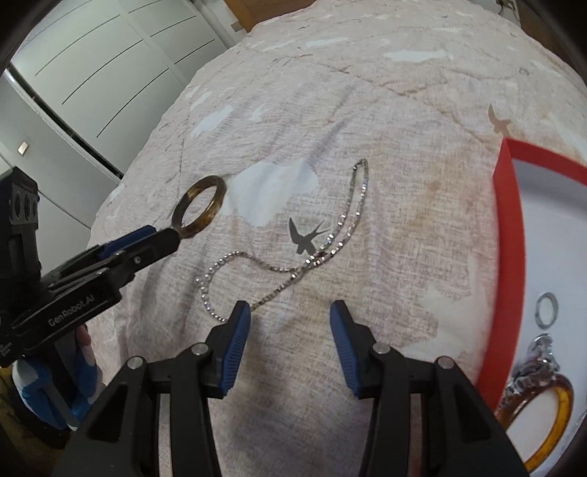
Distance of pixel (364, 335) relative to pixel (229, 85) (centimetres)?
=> 57.4 cm
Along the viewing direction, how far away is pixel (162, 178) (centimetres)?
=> 31.0 cm
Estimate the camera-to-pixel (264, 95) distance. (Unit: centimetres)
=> 29.2 cm
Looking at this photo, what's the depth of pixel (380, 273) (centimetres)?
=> 11.4 cm
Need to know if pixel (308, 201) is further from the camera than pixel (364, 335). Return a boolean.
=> True
